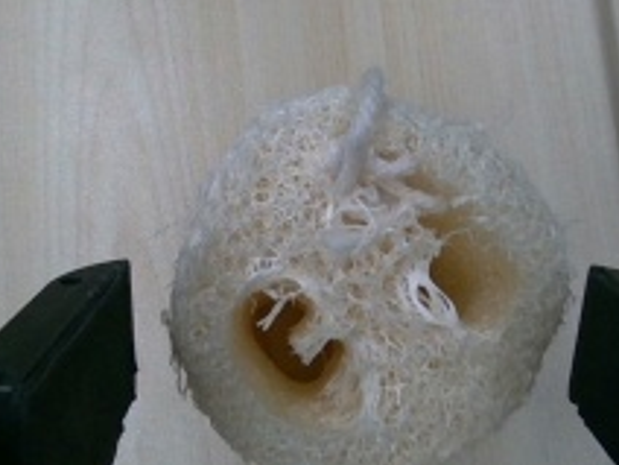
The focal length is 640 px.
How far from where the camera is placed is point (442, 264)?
0.319 ft

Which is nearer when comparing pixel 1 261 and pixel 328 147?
pixel 328 147

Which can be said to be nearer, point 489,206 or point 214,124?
point 489,206

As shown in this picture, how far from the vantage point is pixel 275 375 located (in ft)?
0.322

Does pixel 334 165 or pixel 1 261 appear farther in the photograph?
pixel 1 261

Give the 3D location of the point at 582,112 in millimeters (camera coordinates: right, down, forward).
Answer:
(75, -33, 178)

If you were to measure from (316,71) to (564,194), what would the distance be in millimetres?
77

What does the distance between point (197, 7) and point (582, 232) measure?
12.6 centimetres

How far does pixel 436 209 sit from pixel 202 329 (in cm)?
3.9

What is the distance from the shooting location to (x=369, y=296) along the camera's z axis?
0.095 m

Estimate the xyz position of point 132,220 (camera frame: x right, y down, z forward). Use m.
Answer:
(-0.050, -0.003, 0.179)

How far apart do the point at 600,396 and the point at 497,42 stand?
4.61 inches

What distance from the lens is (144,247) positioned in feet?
0.583

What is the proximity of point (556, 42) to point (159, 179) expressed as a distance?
118mm

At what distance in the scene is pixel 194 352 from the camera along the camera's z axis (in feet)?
0.312

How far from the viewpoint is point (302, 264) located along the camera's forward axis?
0.308ft

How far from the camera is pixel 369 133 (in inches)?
3.60

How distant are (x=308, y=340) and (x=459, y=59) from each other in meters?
0.114

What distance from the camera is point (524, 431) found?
0.554 ft

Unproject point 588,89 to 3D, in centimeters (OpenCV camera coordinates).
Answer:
(7.7, -3.9, 17.8)

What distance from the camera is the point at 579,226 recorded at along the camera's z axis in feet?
0.572
